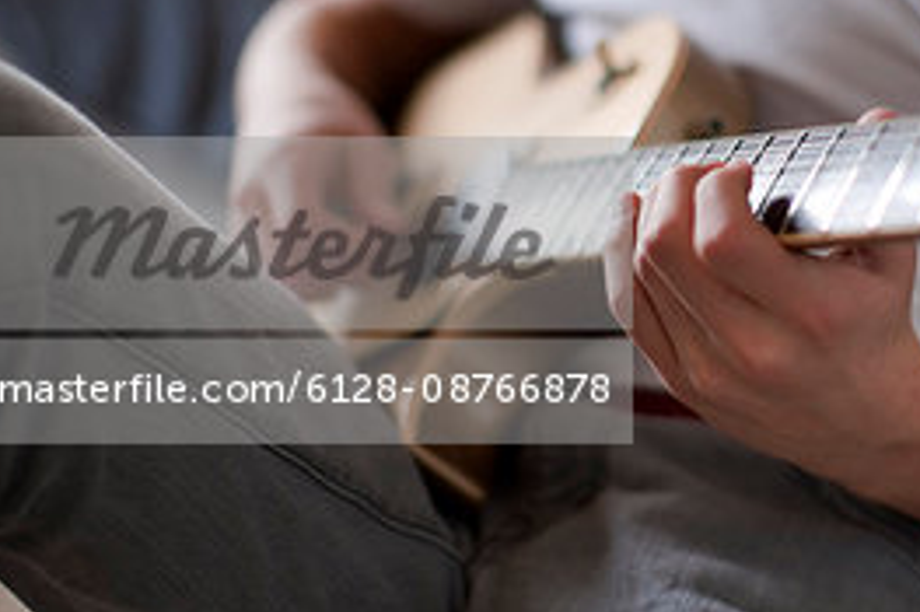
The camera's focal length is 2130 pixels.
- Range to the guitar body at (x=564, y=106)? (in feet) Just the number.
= 4.3
